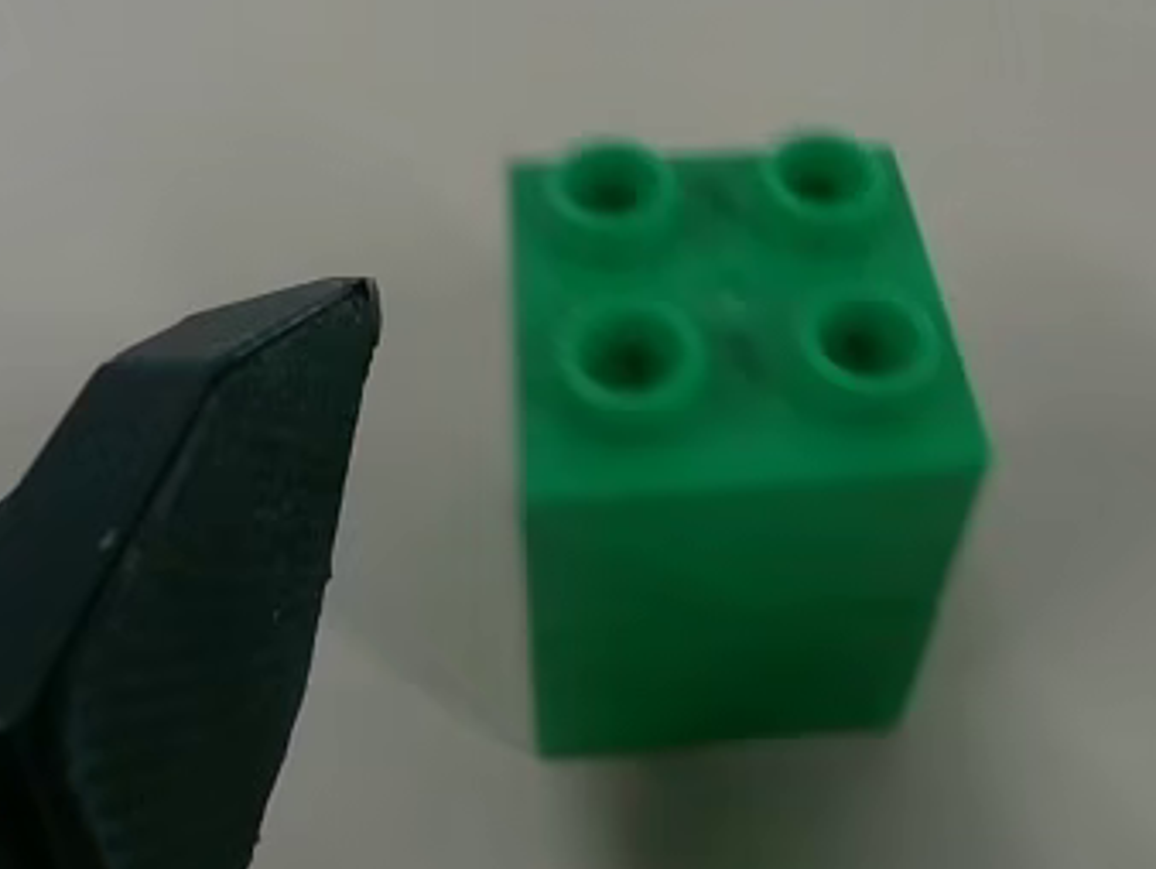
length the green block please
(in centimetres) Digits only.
4.8
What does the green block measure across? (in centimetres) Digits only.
3.0
